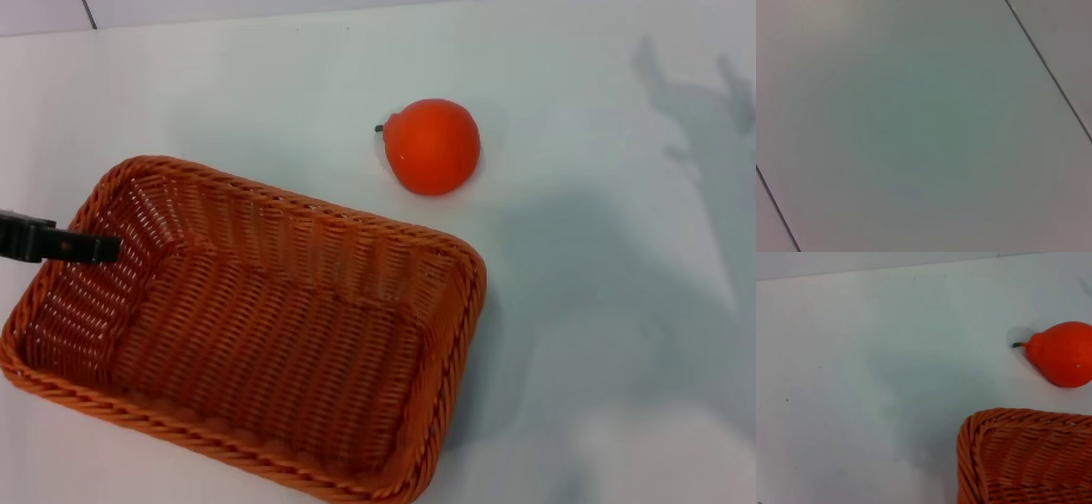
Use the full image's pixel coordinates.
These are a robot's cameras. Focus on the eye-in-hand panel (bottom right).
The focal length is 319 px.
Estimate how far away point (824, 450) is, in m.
0.262
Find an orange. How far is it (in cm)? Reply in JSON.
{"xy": [1063, 353], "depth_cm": 36.5}
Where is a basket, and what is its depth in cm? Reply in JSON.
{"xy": [1023, 456], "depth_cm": 27.3}
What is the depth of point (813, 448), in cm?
26.1
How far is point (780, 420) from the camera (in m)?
0.265
